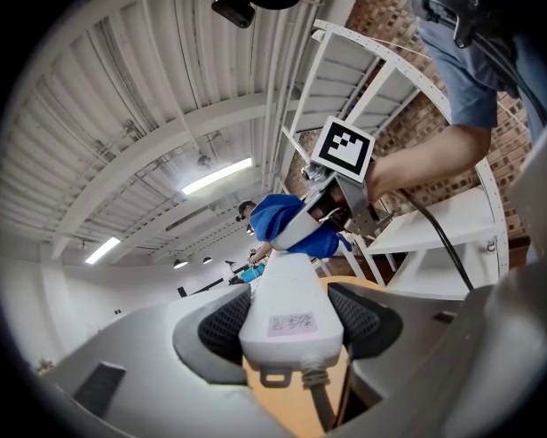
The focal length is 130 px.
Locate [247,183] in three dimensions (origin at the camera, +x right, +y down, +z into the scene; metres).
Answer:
(-0.641, -0.863, 3.178)

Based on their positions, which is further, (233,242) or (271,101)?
(233,242)

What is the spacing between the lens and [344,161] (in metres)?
0.131

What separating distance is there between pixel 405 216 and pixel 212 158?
2.945 meters

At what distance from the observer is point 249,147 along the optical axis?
8.137 ft

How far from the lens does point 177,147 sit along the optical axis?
1.630 metres

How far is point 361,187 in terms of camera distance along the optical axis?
133 mm

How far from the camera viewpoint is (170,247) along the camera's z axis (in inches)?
152.13

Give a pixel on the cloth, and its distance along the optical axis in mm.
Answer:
(285, 223), 177 mm

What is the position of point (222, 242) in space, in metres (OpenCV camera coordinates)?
(-1.877, 0.844, 4.747)

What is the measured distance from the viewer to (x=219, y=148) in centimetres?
212.0

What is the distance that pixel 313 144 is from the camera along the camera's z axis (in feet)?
6.177

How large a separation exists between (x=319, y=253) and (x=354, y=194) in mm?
100

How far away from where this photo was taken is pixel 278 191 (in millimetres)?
4081

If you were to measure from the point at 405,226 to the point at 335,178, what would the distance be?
1.241 meters

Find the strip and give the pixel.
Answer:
(289, 293)

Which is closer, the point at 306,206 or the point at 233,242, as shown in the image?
the point at 306,206

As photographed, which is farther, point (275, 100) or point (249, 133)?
point (249, 133)

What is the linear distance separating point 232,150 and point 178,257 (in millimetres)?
4493
